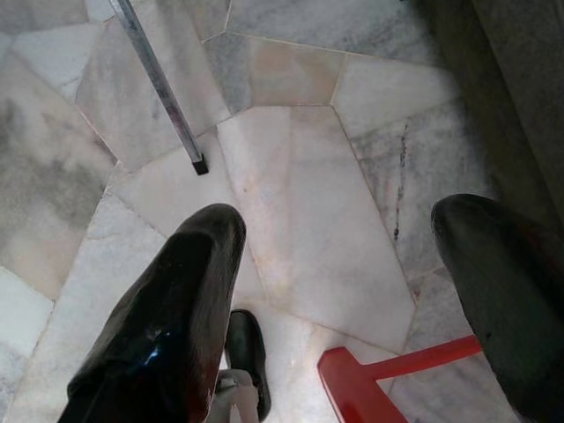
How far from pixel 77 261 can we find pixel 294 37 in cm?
60.4

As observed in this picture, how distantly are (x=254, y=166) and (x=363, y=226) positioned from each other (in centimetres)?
23.8

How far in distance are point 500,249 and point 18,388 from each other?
850 mm

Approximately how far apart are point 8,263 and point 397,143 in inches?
30.69

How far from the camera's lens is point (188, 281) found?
0.063 meters

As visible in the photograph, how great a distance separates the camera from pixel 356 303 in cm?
65.6

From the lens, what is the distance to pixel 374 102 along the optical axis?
693mm

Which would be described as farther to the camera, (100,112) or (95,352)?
(100,112)

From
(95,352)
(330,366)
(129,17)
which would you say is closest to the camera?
(95,352)

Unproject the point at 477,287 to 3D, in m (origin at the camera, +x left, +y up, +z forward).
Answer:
(-0.045, -0.019, 0.080)

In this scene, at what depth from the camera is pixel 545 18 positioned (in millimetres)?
412

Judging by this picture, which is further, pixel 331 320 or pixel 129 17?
pixel 331 320

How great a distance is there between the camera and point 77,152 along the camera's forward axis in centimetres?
68.5

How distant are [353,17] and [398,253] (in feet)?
1.563

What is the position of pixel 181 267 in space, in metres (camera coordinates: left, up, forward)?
(0.018, -0.011, 0.065)

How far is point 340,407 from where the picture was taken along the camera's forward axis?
19.15 inches

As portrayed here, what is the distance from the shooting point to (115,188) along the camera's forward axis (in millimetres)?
676

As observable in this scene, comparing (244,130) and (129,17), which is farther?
(244,130)

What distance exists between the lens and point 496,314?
2.93 inches

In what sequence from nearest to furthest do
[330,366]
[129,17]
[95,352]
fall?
1. [95,352]
2. [129,17]
3. [330,366]

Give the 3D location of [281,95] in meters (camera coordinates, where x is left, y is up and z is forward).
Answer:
(0.000, 0.216, 0.692)

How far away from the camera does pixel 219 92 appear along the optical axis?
0.693 metres

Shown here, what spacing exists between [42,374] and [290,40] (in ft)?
2.599
